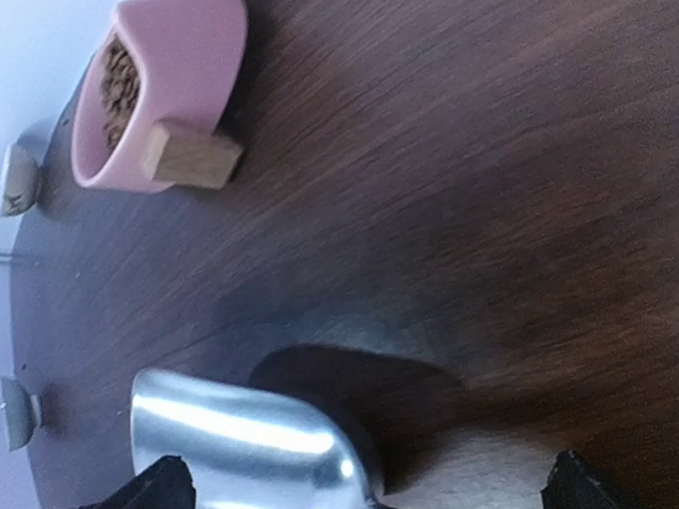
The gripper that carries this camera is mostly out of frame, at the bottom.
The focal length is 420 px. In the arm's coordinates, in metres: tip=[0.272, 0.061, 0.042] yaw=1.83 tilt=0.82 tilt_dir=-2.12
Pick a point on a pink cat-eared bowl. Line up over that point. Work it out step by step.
Pink cat-eared bowl: at (184, 32)
Spot straight below the gripper: (435, 450)
Gap right in the picture ≈ -0.072 m
Gap up in the picture ≈ 0.153 m
Picture right, in the arm's axes = (cos(yaw), sin(yaw)) = (cos(1.83), sin(1.83)) = (-0.256, 0.967)
Picture up, in the arm's axes = (-sin(yaw), cos(yaw)) = (-0.967, -0.256)
Move = gap right × picture right + gap up × picture up = -0.072 × (-0.256, 0.967) + 0.153 × (-0.967, -0.256) = (-0.130, -0.109) m
New position = tip + move = (0.272, 0.061) + (-0.130, -0.109) = (0.142, -0.048) m
Distance to move = √((-0.130)² + (-0.109)²) = 0.170 m
Lined up already (within 0.02 m)? 0.170 ≥ 0.02, so no
